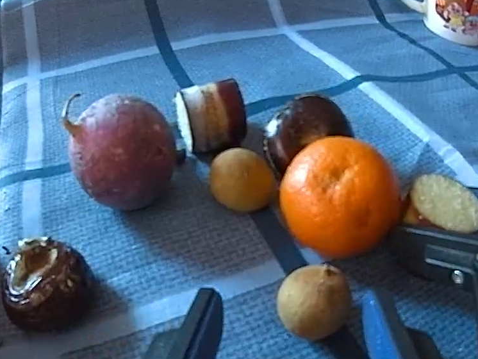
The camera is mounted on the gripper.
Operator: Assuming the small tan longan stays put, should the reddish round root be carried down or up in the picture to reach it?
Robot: down
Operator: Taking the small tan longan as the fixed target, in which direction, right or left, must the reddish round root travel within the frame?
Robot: right
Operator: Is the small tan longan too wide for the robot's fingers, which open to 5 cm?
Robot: no
